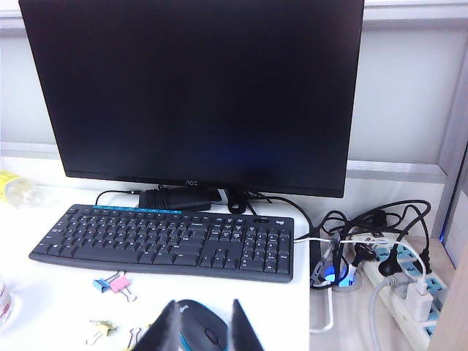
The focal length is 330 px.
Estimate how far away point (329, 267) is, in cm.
57.2
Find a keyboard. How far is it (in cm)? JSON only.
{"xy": [129, 239], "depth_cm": 57.4}
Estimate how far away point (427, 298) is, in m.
0.455
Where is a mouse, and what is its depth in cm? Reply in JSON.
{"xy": [203, 333], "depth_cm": 40.2}
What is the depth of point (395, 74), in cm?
59.0
